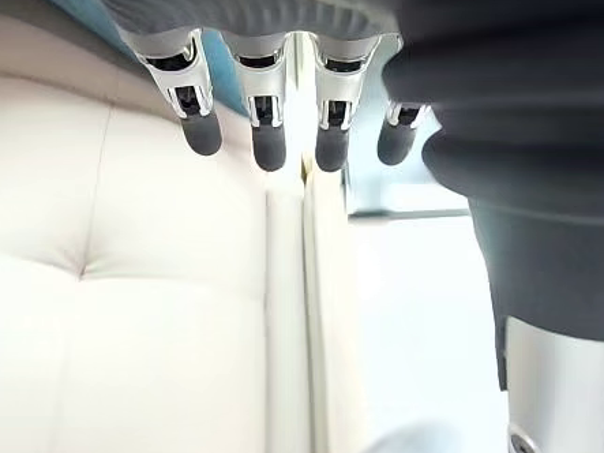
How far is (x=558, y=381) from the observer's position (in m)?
0.067

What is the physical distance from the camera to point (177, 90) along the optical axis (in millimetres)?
150

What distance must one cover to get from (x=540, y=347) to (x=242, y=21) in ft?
0.277

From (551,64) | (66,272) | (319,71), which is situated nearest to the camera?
(551,64)

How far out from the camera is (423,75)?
0.194ft

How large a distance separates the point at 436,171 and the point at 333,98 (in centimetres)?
9.0

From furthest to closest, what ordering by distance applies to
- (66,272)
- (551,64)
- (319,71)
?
(66,272)
(319,71)
(551,64)

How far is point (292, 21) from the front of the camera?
0.275 feet

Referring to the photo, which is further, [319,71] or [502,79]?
[319,71]

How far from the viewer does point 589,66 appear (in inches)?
1.70

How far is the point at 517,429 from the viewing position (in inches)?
2.83

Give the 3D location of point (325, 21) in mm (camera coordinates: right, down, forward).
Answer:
(5, -42, 84)

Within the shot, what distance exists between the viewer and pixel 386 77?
0.067 metres

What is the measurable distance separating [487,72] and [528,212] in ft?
0.066

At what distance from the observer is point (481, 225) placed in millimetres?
66

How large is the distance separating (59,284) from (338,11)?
526 millimetres

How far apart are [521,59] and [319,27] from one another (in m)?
0.050

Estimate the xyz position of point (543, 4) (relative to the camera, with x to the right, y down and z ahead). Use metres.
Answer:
(0.028, -0.026, 0.045)

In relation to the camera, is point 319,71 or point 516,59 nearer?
point 516,59

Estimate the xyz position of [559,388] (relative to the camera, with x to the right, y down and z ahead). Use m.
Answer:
(0.044, 0.028, 0.067)

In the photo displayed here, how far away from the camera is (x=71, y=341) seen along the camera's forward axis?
0.496 metres

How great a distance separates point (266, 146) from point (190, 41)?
0.075 m

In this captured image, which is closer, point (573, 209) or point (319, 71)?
point (573, 209)
